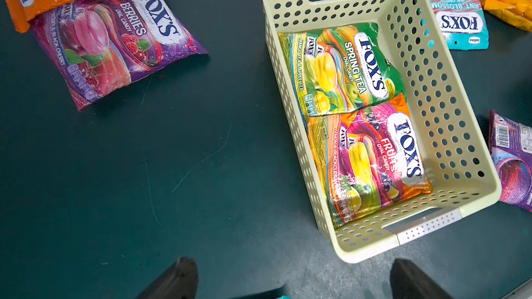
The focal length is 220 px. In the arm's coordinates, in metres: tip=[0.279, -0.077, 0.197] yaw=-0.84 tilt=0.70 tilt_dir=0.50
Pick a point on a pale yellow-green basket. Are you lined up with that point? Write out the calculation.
Pale yellow-green basket: at (441, 93)
Spot straight below the gripper: (267, 223)
Error right in the image ≈ 0.217 m
Error up in the image ≈ 0.151 m
Image right, in the arm's axes = (cos(yaw), sin(yaw)) = (cos(-0.84), sin(-0.84)) = (0.667, -0.745)
Image up, in the arm's axes = (-sin(yaw), cos(yaw)) = (0.745, 0.667)
Move = error right * image right + error up * image up = 0.217 * (0.667, -0.745) + 0.151 * (0.745, 0.667) = (0.257, -0.061) m
New position = tip + move = (0.279, -0.077) + (0.257, -0.061) = (0.536, -0.138) m
Length of the move = sqrt(0.257^2 + (-0.061)^2) = 0.264 m
Lined up (within 0.02 m)? 0.264 >= 0.02, so no
